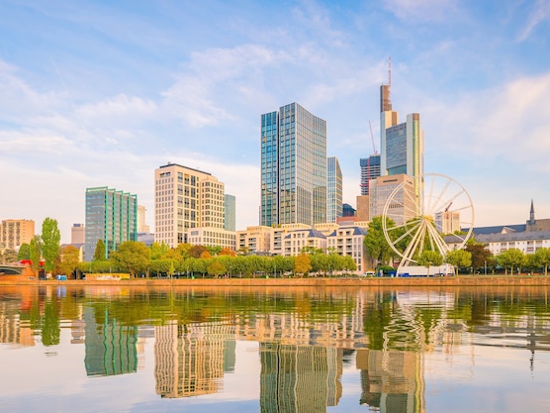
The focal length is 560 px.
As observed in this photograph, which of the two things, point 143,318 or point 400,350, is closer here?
point 400,350

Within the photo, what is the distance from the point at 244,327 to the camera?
31658 mm

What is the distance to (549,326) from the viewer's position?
104 ft

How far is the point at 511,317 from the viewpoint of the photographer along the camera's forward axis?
37983 millimetres

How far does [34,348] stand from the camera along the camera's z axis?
2405 centimetres

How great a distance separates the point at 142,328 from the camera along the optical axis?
104 ft

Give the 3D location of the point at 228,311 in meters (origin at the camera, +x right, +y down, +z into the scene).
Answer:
(-3.83, 8.57, 45.60)

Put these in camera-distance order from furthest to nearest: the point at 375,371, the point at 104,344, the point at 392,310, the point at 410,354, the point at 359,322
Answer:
the point at 392,310 > the point at 359,322 > the point at 104,344 > the point at 410,354 > the point at 375,371

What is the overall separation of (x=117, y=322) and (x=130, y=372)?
1858cm

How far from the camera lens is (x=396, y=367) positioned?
18.1 meters

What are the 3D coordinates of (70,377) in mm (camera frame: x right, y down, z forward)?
(-6338, 5317, 17395)

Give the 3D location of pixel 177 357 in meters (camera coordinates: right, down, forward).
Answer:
(-3.62, 5.60, 20.80)

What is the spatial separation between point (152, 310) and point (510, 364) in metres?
35.2

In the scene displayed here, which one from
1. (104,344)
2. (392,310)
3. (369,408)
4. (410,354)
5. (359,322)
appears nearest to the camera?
(369,408)

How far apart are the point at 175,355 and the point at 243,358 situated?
107 inches

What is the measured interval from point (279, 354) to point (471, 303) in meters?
39.8

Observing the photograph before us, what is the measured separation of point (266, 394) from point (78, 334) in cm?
1704

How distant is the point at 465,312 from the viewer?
141 feet

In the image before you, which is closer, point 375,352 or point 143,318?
point 375,352

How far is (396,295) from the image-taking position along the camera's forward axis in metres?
78.3

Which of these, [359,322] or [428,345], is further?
[359,322]

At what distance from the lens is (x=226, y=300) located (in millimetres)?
66062

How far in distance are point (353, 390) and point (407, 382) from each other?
1823mm
